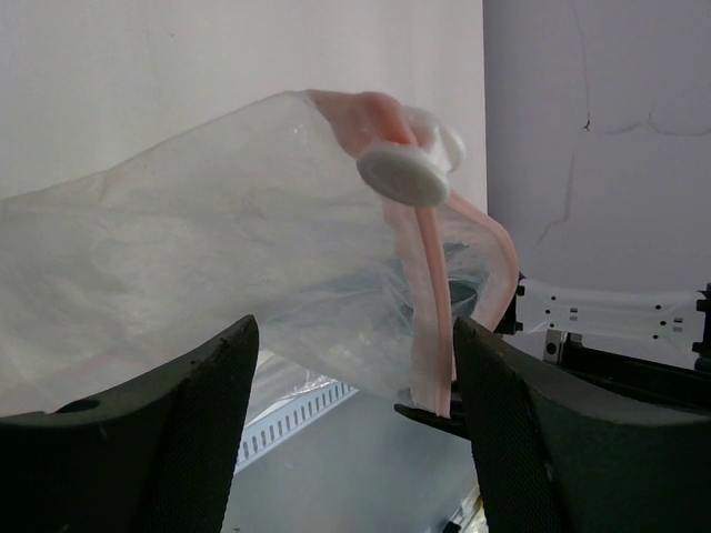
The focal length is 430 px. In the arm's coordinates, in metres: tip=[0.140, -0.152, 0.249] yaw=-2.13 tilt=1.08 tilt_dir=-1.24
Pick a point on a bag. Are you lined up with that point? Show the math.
Bag: pixel (166, 255)
Spot straight below the gripper: (94, 263)
Error right in the picture: about 0.052 m
Error up in the picture: about 0.000 m
Picture right, in the arm's axes = (cos(yaw), sin(yaw)) = (cos(-2.13), sin(-2.13)) = (-0.531, -0.848)
Picture up, in the arm's axes = (-sin(yaw), cos(yaw)) = (0.848, -0.531)
Move = error right * picture right + error up * picture up = 0.052 * (-0.531, -0.848) + 0.000 * (0.848, -0.531) = (-0.028, -0.044) m
Goal = tip + move = (0.140, -0.152) + (-0.028, -0.044) = (0.112, -0.196) m
Distance to move = sqrt((-0.028)^2 + (-0.044)^2) = 0.052 m
Lined up (within 0.02 m)? 0.052 >= 0.02, so no
